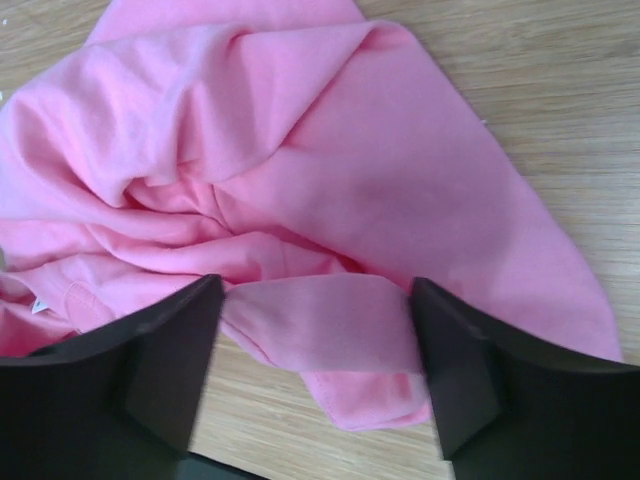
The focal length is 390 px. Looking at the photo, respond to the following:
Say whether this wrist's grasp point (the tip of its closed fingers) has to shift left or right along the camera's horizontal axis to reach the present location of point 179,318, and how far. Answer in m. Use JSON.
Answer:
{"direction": "left", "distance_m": 0.036}

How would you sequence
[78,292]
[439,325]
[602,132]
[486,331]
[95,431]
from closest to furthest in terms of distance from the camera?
1. [95,431]
2. [486,331]
3. [439,325]
4. [602,132]
5. [78,292]

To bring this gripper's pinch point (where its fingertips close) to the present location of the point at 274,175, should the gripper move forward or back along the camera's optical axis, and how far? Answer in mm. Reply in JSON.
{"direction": "forward", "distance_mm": 20}

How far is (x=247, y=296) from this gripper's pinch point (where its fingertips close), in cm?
2.6

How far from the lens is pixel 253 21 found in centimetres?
18.1

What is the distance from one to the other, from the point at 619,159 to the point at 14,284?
0.348 metres

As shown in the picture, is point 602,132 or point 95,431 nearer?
point 95,431

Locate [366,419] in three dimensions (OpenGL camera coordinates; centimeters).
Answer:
(1.9, -7.7, -16.6)

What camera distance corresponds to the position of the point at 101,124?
15.7cm

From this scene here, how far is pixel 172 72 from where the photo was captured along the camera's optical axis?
0.487 feet

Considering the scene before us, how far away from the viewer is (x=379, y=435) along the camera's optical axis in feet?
0.704

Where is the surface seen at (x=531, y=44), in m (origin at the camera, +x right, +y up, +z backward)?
(0.078, 0.072, -0.143)

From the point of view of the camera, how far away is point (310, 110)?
0.164 meters

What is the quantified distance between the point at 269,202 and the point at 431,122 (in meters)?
0.076

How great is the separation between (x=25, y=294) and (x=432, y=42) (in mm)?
299

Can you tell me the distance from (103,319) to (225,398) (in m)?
0.092

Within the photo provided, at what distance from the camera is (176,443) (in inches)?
4.11

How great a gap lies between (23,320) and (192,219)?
0.168m

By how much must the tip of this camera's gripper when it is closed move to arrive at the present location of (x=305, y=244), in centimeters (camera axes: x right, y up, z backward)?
(-0.5, 1.6, -3.5)

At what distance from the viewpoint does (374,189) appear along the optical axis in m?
0.166

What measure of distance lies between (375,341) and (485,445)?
0.059 m

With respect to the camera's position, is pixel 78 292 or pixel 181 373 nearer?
pixel 181 373

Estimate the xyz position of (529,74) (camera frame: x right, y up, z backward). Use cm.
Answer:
(7.8, 6.2, -14.6)

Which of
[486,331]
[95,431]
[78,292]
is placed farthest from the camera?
[78,292]

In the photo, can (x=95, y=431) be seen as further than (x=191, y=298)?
No

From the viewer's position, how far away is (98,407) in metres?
0.068

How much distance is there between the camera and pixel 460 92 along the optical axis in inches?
6.19
